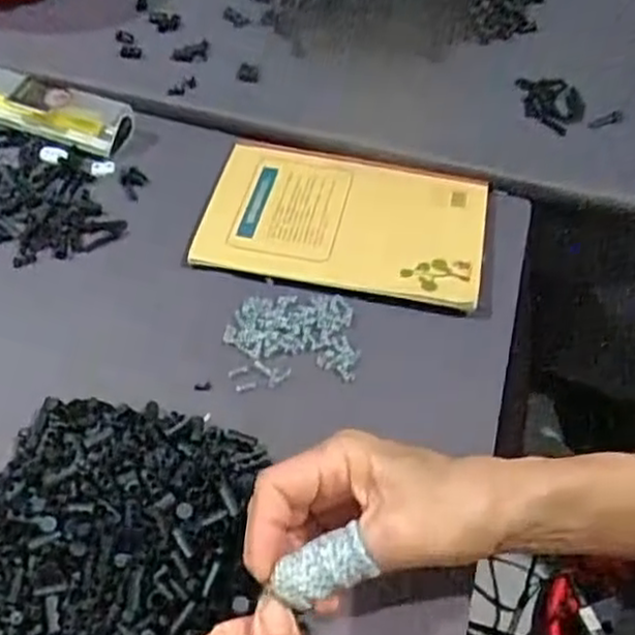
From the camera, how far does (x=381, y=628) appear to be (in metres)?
0.40

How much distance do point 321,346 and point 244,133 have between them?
24.7cm

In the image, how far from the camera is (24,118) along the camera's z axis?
66.7 centimetres

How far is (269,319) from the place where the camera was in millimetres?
535

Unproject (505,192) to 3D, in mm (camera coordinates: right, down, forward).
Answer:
(153, -102, 640)

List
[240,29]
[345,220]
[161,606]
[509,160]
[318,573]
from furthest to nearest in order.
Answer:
[509,160]
[240,29]
[345,220]
[161,606]
[318,573]

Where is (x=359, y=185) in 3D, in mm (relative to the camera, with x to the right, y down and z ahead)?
(33, -105, 621)

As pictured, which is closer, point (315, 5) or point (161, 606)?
point (161, 606)

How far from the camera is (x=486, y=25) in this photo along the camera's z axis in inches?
32.35

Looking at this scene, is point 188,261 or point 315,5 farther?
point 315,5

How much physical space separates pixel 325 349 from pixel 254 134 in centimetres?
24.5

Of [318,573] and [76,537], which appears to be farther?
[76,537]

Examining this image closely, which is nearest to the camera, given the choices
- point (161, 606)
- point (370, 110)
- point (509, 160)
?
point (161, 606)

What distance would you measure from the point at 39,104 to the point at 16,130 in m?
0.03

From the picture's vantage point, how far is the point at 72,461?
0.43 m

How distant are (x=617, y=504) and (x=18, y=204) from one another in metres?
0.48

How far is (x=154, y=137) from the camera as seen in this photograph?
2.233 feet

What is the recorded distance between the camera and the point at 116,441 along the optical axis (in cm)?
44.9

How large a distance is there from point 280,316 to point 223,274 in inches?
2.26

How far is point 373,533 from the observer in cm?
32.1

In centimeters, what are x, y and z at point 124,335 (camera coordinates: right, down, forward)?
(-13.4, 1.3, 53.8)

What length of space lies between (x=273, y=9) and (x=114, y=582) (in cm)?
59.6

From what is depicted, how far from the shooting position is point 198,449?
0.45m
